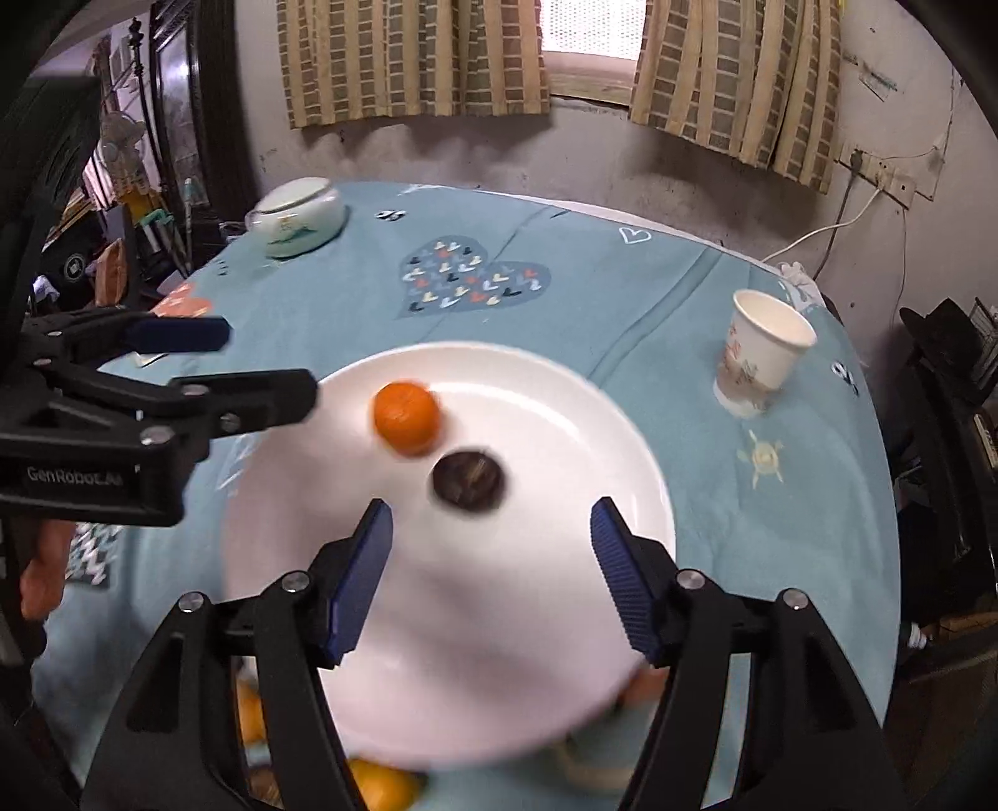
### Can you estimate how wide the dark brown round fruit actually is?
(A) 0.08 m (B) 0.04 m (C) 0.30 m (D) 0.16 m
B

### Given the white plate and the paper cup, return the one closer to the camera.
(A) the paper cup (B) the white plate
B

